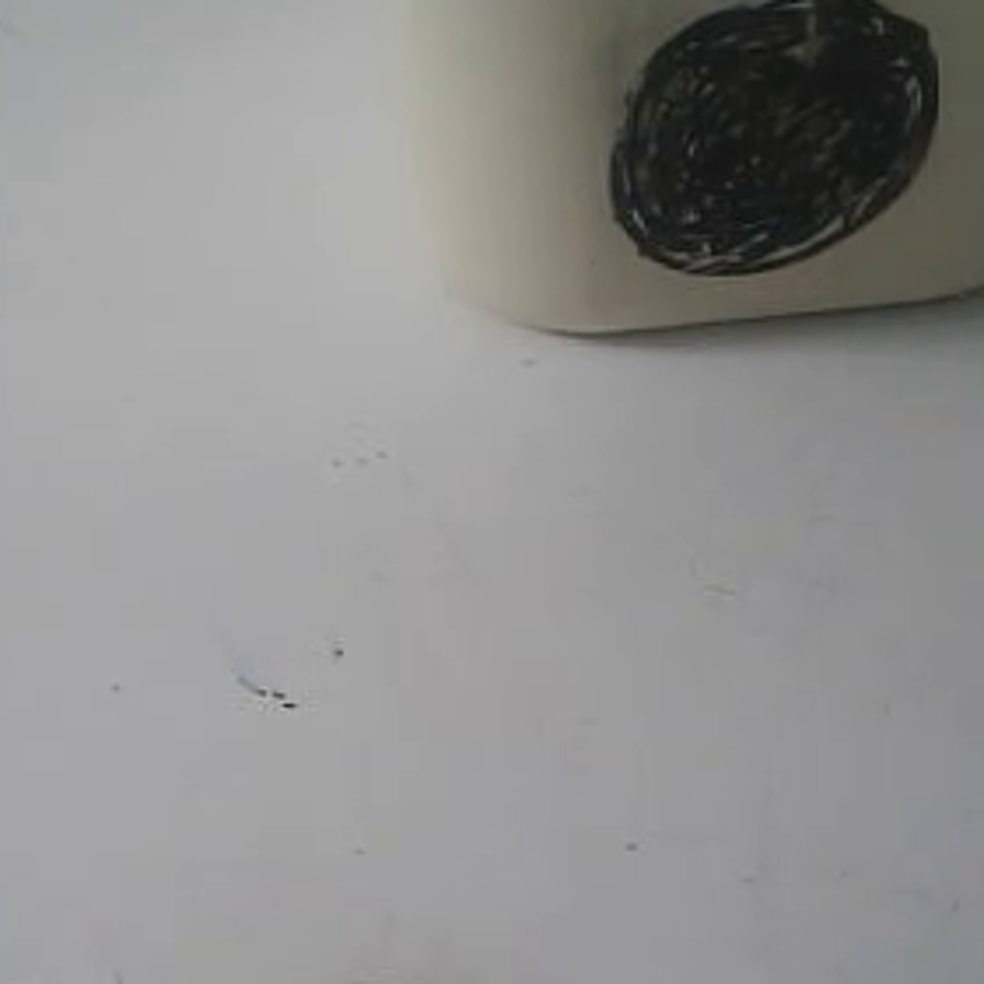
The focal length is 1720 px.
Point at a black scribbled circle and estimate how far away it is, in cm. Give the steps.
Position in the image: (775, 131)
Endpoints: (609, 176), (935, 91)
Apparent size = sqrt((935 - 609)**2 + (176 - 91)**2) = 337 px
Physical size ~ 6.6 cm
Depth = focal length * physical size / apparent size = 1720 * 6.6 / 337 = 33.7 cm
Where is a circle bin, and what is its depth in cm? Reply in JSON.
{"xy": [691, 110], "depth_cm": 34.7}
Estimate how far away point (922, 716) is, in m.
0.307
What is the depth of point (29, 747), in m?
0.316
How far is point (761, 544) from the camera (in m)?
0.344
